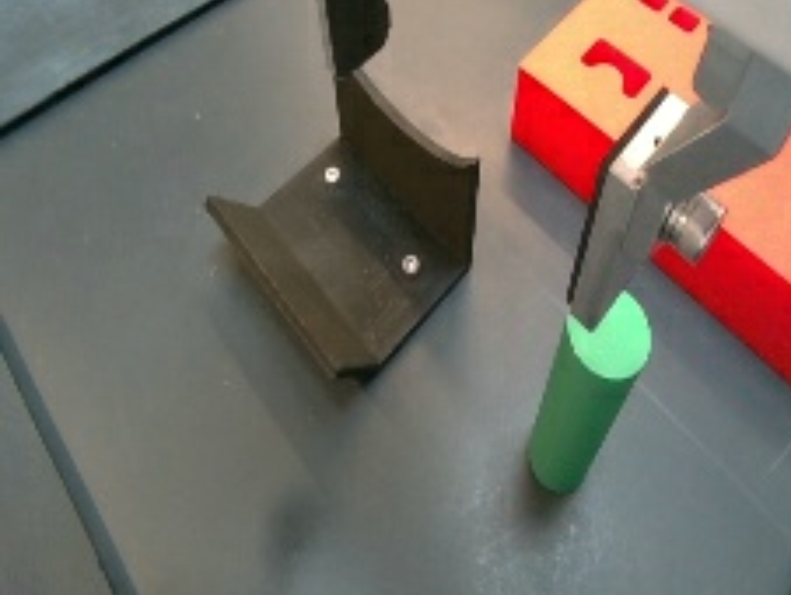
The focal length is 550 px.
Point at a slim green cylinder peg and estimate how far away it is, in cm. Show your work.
Position in the image: (593, 372)
Edge pixels: (551, 380), (620, 403)
Apparent size = √((620 − 551)² + (403 − 380)²) = 73 px
Actual size ≈ 2.9 cm
Distance from the camera = focal length × actual size ÷ apparent size = 550 × 2.9 ÷ 73 = 21.8 cm
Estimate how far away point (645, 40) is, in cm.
36.9
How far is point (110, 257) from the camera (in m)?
0.344
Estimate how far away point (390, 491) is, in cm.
28.3
